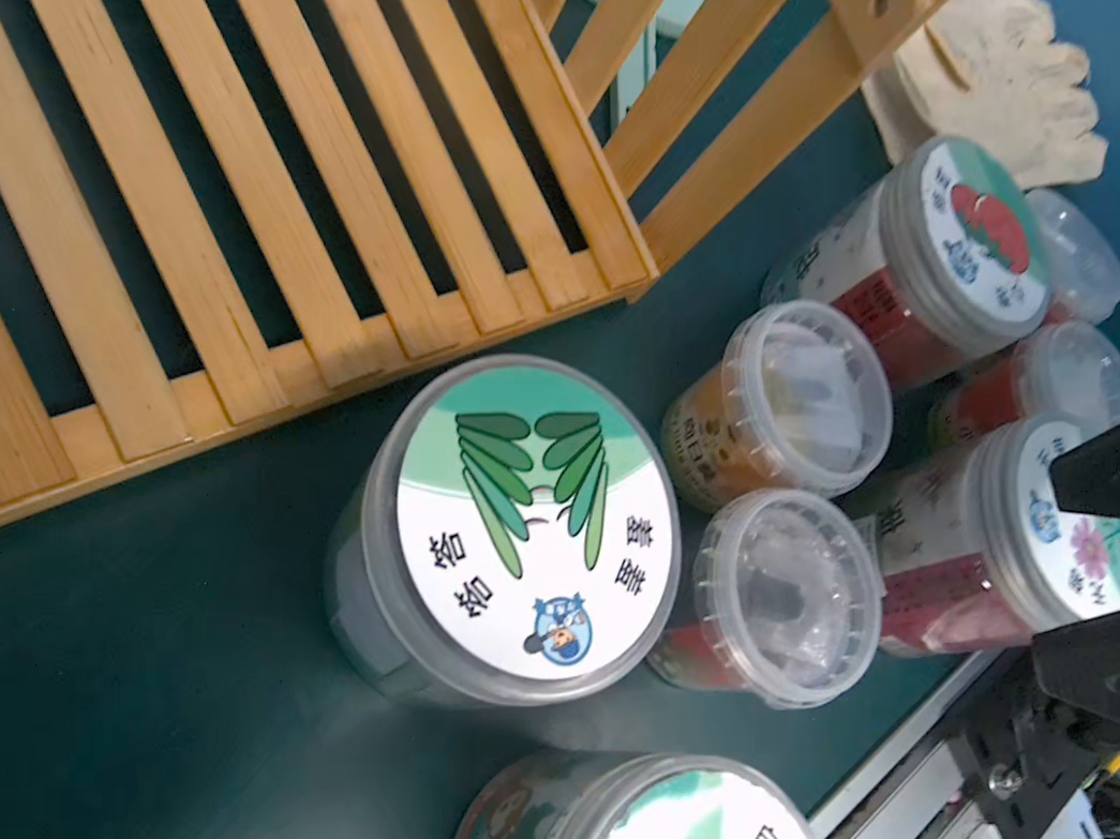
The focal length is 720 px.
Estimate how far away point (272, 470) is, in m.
0.23
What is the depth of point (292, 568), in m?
0.23
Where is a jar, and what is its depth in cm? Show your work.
Location: (502, 553)
Endpoints: (502, 356), (502, 704)
Size in pixels = 704 - 356 = 348 px
Real size ≈ 8.1 cm
Depth = focal length * real size / size in pixels = 720 * 8.1 / 348 = 16.8 cm
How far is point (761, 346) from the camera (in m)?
0.26
